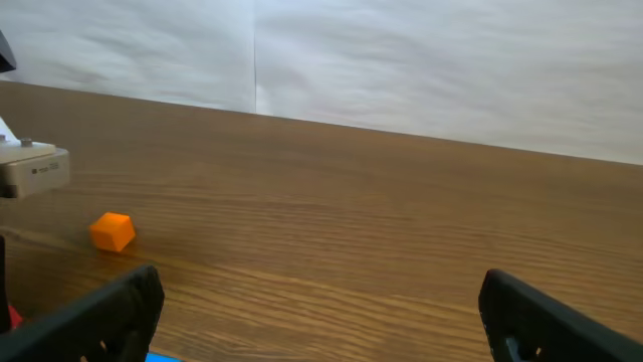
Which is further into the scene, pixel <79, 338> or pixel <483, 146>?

Pixel <483, 146>.

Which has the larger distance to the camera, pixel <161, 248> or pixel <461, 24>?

Pixel <461, 24>.

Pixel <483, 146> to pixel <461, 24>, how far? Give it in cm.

21.8 cm.

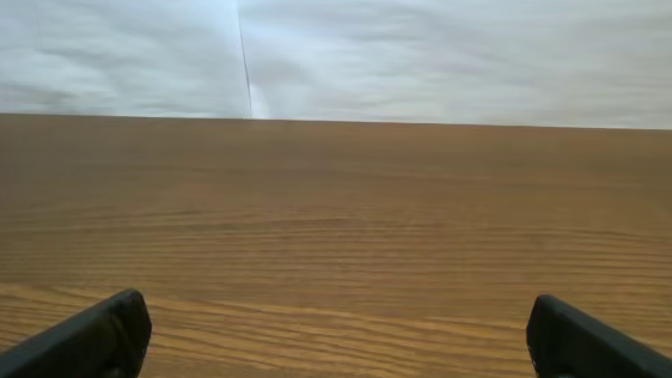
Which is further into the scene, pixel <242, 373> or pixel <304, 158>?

Pixel <304, 158>.

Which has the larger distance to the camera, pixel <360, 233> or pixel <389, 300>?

Pixel <360, 233>.

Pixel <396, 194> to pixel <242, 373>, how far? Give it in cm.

26.0 cm.

